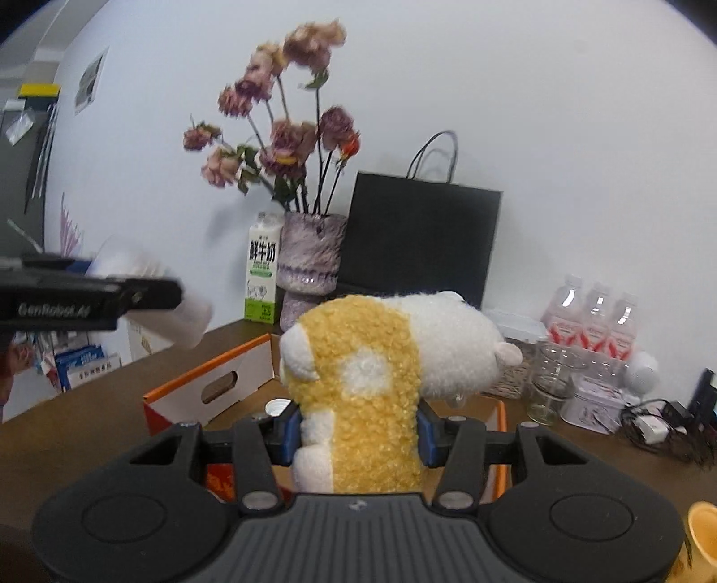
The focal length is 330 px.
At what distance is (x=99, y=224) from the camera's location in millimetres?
1098

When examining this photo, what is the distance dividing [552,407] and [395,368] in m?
0.463

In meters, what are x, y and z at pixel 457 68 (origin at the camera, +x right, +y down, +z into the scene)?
(0.193, -0.502, 0.494)

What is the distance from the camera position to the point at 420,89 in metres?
0.536

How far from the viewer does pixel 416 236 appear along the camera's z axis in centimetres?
51.7

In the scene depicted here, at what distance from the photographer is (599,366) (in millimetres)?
481

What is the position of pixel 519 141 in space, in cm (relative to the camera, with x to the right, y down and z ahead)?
(29.3, -33.3, 49.5)

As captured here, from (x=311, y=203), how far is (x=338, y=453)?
0.560 metres

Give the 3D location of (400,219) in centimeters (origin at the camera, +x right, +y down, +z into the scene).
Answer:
(6.6, -16.9, 52.1)

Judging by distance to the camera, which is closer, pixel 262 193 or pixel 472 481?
pixel 472 481

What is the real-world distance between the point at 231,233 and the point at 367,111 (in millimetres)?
461

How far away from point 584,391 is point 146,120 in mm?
1470

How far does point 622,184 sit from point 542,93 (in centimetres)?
22.4

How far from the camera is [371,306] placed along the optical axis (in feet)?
0.406

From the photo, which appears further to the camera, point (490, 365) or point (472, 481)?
point (490, 365)

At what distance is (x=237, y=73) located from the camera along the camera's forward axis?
2.231 feet

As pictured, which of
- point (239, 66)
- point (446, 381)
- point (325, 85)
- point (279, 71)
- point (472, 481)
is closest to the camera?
point (472, 481)

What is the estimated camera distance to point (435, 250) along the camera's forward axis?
50.8 cm

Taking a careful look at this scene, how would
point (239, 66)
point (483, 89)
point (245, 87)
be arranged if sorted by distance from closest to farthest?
1. point (245, 87)
2. point (483, 89)
3. point (239, 66)

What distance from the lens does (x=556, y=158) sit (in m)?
0.475

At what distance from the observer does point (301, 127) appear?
0.451m

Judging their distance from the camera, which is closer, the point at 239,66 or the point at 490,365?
the point at 490,365

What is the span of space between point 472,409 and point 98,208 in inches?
63.09
